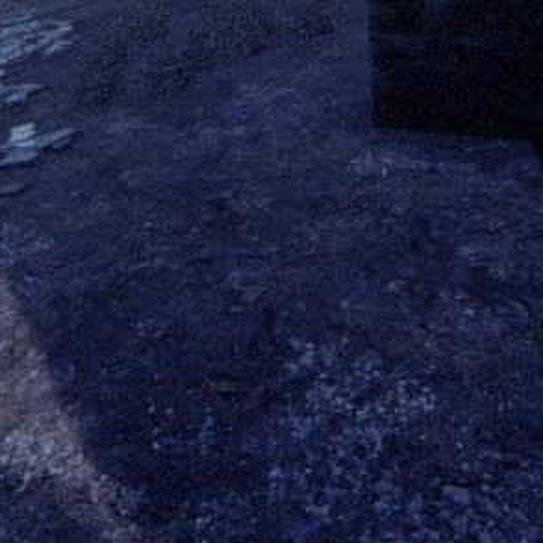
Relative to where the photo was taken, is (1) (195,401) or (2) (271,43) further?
(2) (271,43)

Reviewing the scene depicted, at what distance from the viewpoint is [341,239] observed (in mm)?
4024

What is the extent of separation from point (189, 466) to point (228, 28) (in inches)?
296

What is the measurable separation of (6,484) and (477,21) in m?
4.24

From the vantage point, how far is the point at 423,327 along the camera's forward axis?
3199 mm

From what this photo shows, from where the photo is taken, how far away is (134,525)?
8.09 feet

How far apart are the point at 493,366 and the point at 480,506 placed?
0.78 meters

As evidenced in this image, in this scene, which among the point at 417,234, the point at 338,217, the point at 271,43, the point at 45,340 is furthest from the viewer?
the point at 271,43

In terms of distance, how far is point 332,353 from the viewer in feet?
10.3

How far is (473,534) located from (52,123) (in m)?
6.95

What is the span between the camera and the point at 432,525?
7.50ft

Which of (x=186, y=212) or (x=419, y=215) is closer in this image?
(x=419, y=215)

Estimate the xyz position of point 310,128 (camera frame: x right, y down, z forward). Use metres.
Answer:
(0.33, -1.32, 5.68)

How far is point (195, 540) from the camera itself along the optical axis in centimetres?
237

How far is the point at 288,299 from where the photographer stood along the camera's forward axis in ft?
11.8

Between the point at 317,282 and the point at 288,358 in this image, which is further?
the point at 317,282

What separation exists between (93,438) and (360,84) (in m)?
4.81

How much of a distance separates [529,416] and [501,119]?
2.77 metres

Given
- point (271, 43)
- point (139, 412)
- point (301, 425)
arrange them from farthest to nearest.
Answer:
point (271, 43), point (139, 412), point (301, 425)

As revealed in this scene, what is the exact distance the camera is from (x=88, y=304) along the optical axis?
3.92 m

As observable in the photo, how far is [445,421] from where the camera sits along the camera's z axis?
2.68 meters

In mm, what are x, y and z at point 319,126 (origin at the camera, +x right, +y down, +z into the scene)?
(420, -1333, 5671)

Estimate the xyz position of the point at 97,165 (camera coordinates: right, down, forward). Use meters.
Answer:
(-1.80, -1.06, 5.96)
